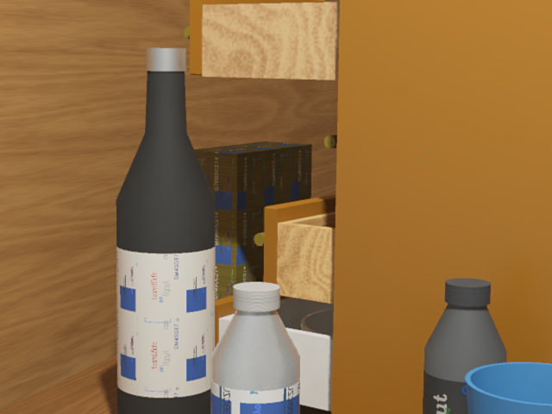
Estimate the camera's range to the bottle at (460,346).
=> Its depth is about 72 cm.
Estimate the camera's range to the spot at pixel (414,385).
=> Its depth is about 82 cm.
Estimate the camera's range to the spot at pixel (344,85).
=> Its depth is about 83 cm.
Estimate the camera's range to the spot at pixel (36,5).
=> Its depth is about 101 cm.
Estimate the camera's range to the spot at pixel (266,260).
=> Its depth is about 91 cm.
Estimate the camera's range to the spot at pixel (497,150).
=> Its depth is about 76 cm.
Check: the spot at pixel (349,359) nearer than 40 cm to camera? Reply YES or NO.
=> NO
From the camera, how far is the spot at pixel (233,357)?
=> Maybe 70 cm.
